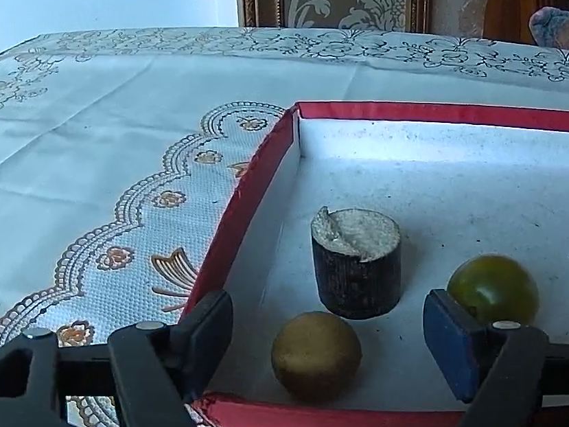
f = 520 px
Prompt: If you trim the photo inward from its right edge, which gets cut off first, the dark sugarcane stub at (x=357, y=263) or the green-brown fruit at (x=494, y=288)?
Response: The green-brown fruit

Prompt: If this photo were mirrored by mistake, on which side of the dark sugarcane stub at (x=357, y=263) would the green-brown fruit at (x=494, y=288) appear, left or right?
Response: Left

